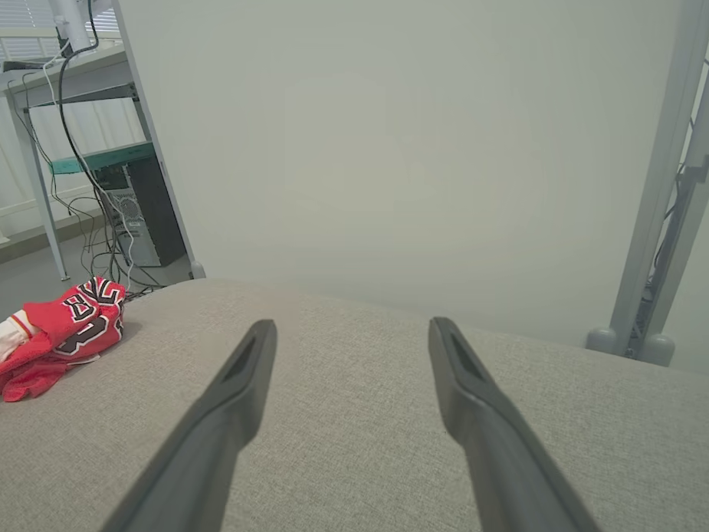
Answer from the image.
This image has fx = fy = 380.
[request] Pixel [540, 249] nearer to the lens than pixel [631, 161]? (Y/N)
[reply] N.
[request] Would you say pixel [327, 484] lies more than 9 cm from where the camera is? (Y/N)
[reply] Y.
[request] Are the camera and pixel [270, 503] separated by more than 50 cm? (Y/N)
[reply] N.
